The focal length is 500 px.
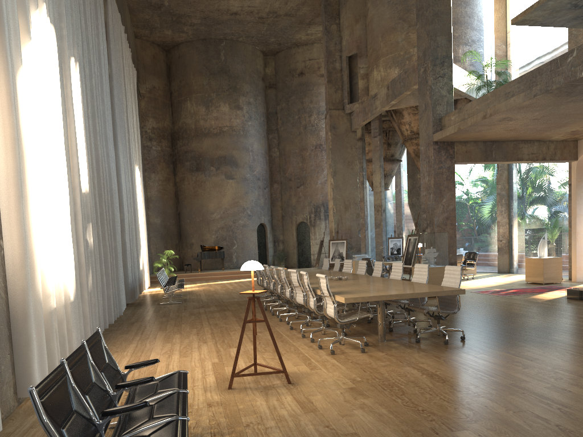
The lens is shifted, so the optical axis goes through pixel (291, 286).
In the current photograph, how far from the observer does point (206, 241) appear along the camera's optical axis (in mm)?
25165

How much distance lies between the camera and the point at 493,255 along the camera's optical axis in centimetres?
3595

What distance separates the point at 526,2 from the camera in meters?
23.3

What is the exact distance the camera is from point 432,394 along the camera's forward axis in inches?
181

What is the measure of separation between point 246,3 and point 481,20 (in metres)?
10.0

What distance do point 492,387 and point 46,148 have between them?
5.43 meters

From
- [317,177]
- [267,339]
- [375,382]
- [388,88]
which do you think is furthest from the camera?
[317,177]

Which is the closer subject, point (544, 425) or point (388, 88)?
point (544, 425)

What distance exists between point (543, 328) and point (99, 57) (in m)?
9.90

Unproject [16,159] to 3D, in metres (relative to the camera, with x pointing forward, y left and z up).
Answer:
(4.72, 2.59, 1.20)

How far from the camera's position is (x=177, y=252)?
2611 cm

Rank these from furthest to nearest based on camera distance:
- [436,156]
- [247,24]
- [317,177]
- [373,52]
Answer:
[317,177] → [247,24] → [373,52] → [436,156]

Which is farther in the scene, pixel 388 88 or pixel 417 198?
pixel 417 198

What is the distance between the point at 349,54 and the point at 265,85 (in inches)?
355

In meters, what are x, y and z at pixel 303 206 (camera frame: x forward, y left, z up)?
(26.36, -0.64, 4.21)

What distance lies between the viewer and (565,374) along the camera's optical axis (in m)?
5.00

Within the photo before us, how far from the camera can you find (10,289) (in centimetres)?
475

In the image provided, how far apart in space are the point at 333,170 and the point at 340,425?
16430 mm

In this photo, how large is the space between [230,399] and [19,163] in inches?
119

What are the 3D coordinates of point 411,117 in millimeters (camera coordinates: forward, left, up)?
(16817, -4047, 5671)

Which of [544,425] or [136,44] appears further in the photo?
[136,44]

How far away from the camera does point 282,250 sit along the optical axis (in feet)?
90.9

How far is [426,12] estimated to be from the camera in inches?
495
